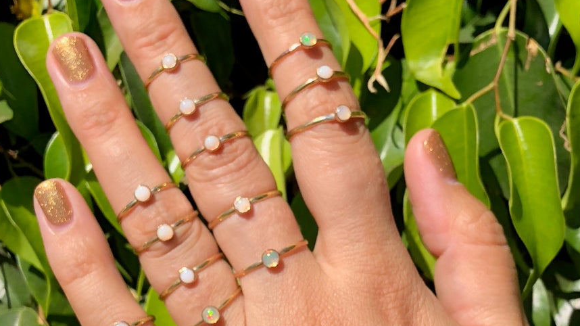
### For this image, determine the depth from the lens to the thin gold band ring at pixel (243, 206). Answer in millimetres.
268 mm

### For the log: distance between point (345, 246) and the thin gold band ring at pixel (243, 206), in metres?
0.026 m

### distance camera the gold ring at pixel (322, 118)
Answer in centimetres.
26.7 cm

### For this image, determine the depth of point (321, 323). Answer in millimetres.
267 mm

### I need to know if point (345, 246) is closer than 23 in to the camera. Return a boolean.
True

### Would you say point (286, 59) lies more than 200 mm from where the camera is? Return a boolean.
True

